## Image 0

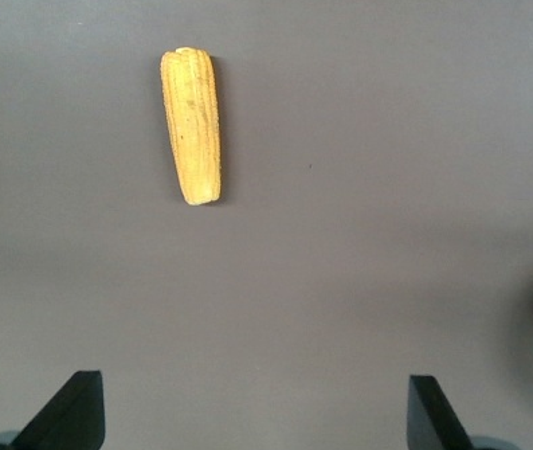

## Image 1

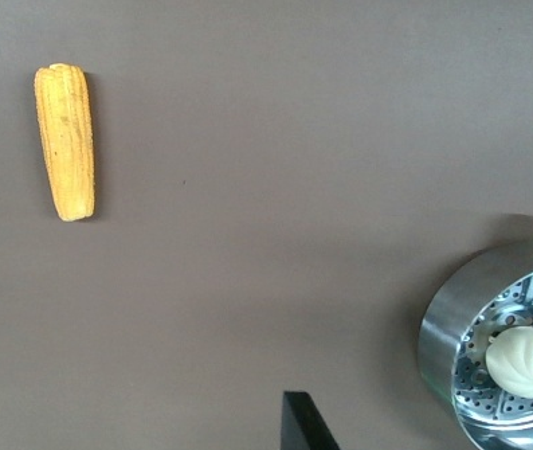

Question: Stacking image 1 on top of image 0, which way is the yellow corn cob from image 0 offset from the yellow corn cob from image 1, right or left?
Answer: right

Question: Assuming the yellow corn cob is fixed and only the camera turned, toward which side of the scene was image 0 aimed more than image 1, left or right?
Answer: left

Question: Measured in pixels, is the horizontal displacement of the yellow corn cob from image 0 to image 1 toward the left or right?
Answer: left

